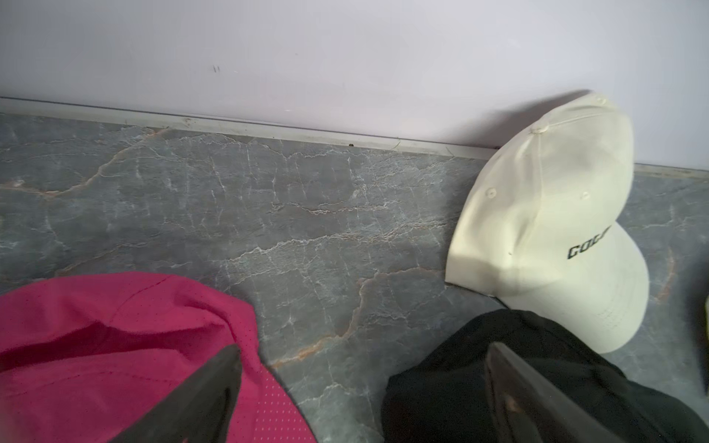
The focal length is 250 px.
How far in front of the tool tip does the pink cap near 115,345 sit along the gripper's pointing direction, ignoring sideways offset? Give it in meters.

0.039 m

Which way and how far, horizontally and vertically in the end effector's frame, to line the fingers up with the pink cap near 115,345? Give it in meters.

Left by 0.146 m, then down by 0.044 m

